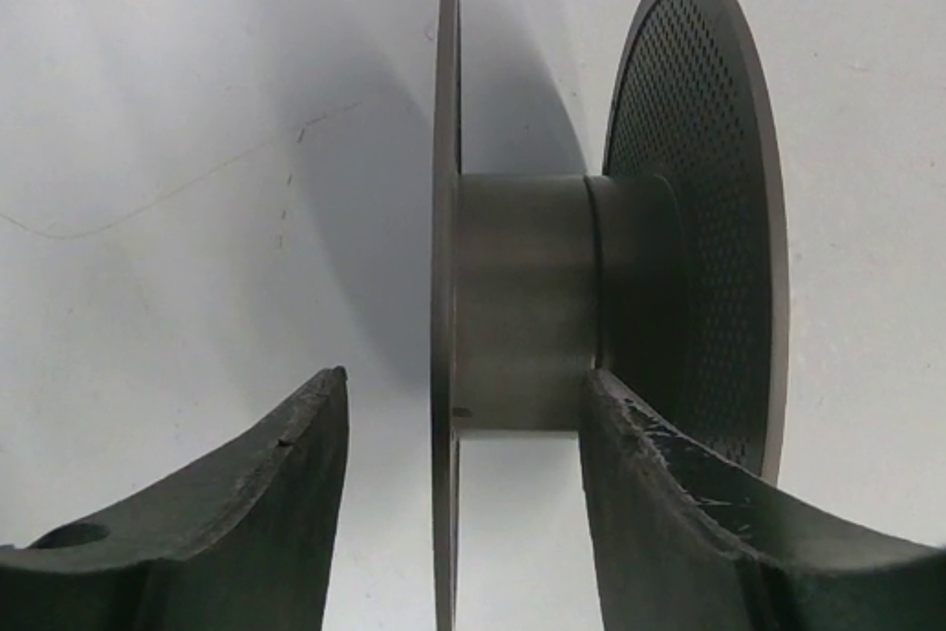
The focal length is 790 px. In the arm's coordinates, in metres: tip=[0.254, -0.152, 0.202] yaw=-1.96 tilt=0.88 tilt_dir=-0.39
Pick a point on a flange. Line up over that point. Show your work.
Flange: pixel (610, 269)
Spot straight below the gripper: (466, 359)
Offset right in the picture ≈ 0.040 m
Offset up in the picture ≈ 0.025 m
Picture right, in the arm's axes = (cos(yaw), sin(yaw)) = (cos(-1.96), sin(-1.96)) = (-0.379, -0.925)
Picture up, in the arm's axes = (-sin(yaw), cos(yaw)) = (0.925, -0.379)
Move = offset right × picture right + offset up × picture up = 0.040 × (-0.379, -0.925) + 0.025 × (0.925, -0.379) = (0.008, -0.046) m
Goal = tip + move = (0.254, -0.152) + (0.008, -0.046) = (0.262, -0.198) m
Length of the move = √(0.008² + (-0.046)²) = 0.047 m
Already lined up (within 0.02 m)? 0.047 ≥ 0.02, so no
